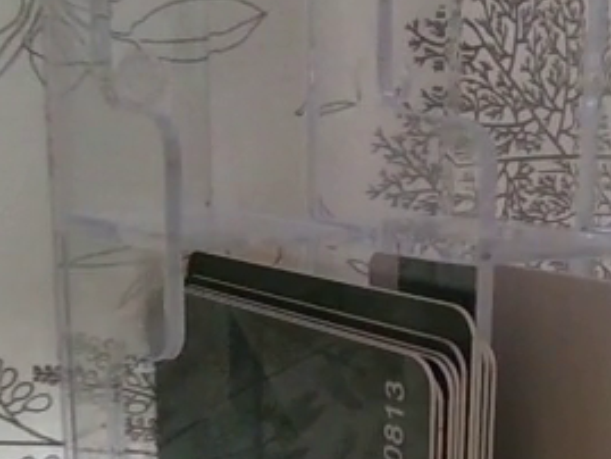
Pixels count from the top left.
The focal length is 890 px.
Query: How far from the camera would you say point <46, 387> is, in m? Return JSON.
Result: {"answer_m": 0.123}
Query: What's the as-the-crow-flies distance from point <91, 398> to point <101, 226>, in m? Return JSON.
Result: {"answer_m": 0.024}
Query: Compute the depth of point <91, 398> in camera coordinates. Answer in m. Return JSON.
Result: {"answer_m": 0.125}
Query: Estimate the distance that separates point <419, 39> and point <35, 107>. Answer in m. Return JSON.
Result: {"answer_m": 0.059}
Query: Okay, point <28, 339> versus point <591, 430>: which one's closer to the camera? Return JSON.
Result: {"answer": "point <591, 430>"}
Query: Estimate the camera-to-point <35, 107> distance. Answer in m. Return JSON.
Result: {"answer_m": 0.119}
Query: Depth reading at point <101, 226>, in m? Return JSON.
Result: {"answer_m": 0.124}
